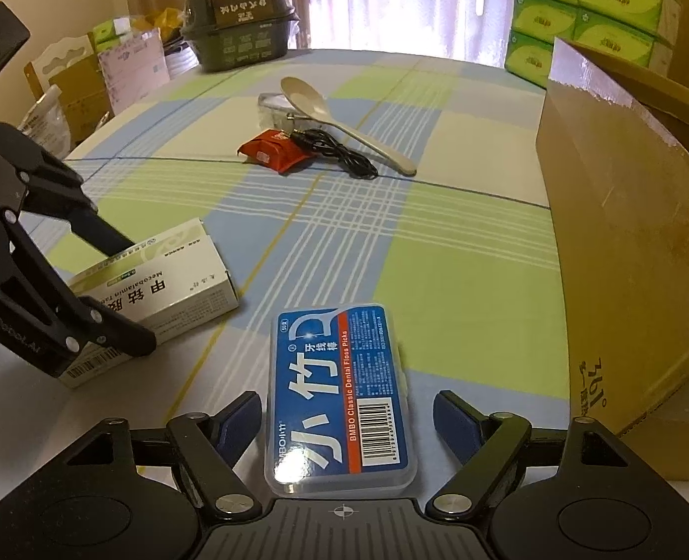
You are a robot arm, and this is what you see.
line length the red packet at <272, 150> to the blue floss-pick case at <339, 396> (meters): 0.251
the cardboard box at <643, 242> distance from the pale spoon at <306, 99> (meters): 0.299
depth reading for the pale spoon at <306, 99> (meters): 0.320
